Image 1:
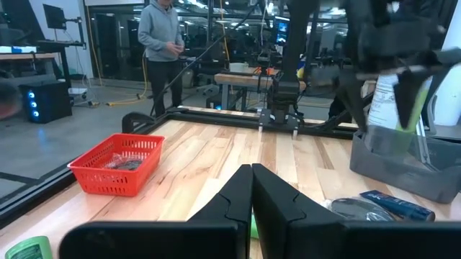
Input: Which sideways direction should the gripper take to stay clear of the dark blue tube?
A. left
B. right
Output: A
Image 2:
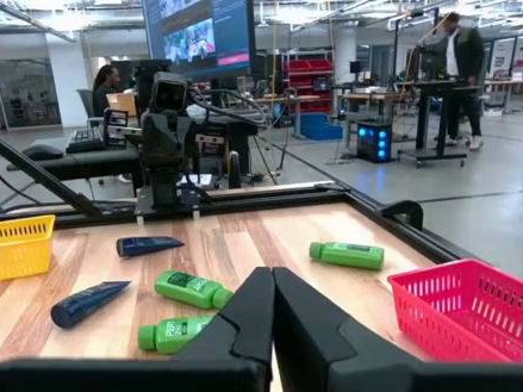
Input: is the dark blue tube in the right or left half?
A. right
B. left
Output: B
